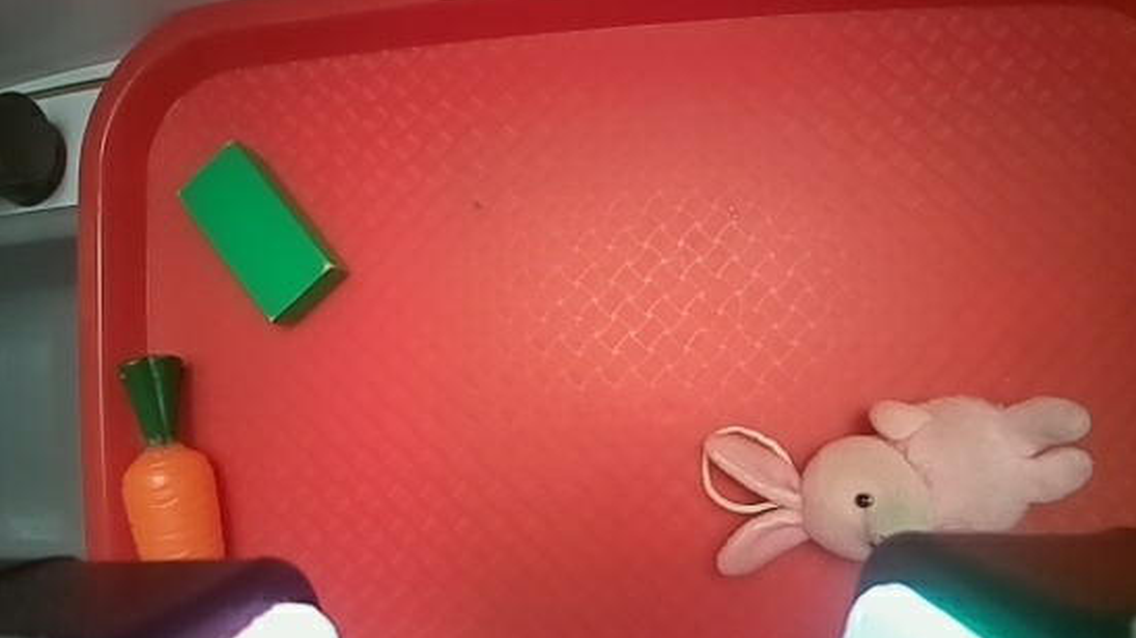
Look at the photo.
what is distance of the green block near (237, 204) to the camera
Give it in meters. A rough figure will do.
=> 0.26 meters
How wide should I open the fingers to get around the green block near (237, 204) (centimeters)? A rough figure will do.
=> 4 centimeters
